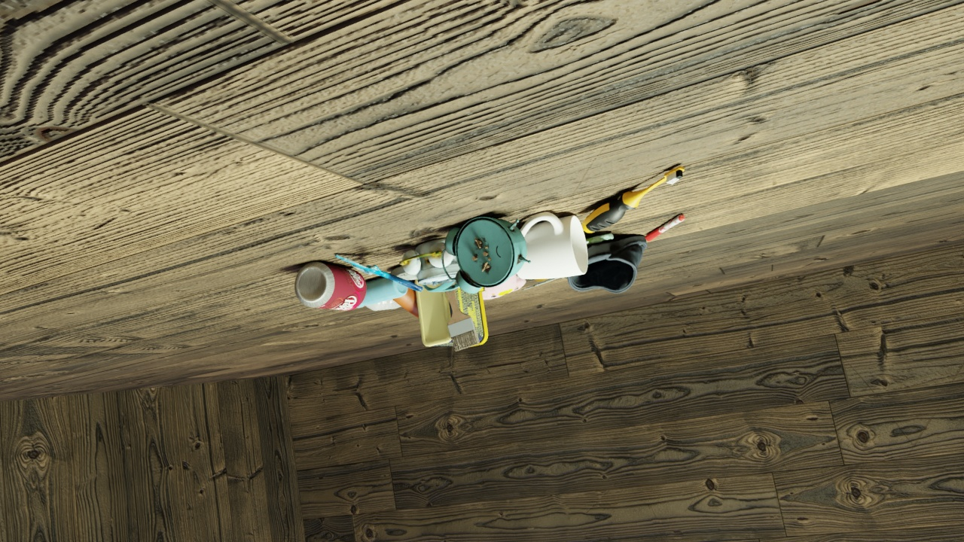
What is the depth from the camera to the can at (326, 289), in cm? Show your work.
Edges: (295, 281), (365, 293)
Real size across the line of sight ≈ 10.3 cm
Apparent size = √((365 − 295)² + (293 − 281)²) = 71 px
Focal length ≈ 690 px
Depth = focal length × real size / apparent size = 690 × 10.3 / 71 = 100.1 cm
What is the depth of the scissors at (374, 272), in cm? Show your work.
Edges: (335, 255), (422, 288)
Real size across the line of sight ≈ 13.1 cm
Apparent size = √((422 − 335)² + (288 − 255)²) = 93 px
Depth = focal length × real size / apparent size = 690 × 13.1 / 93 = 97.2 cm
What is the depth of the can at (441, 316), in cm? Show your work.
Edges: (419, 319), (487, 319)
Real size across the line of sight ≈ 12.0 cm
Apparent size = 487 − 419 = 68 px
Depth = focal length × real size / apparent size = 690 × 12.0 / 68 = 121.8 cm
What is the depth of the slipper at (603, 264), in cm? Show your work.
Edges: (567, 278), (636, 278)
Real size across the line of sight ≈ 11.4 cm
Apparent size = 636 − 567 = 69 px
Depth = focal length × real size / apparent size = 690 × 11.4 / 69 = 114.0 cm
